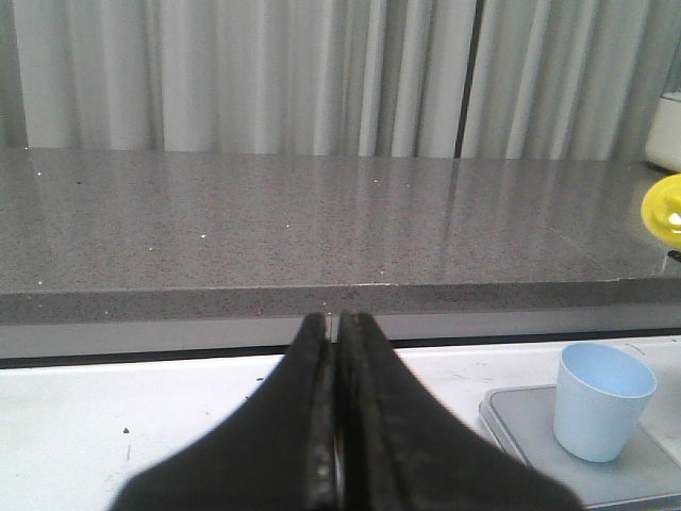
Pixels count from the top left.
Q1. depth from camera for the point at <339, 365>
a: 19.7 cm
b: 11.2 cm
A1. b

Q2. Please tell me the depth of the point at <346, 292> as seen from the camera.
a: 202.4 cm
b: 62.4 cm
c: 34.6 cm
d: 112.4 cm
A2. b

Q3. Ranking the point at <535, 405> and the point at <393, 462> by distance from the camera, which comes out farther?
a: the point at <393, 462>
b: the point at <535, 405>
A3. b

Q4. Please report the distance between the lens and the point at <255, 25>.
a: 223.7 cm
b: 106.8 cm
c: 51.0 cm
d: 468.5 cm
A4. b

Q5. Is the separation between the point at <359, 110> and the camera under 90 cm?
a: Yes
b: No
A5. b

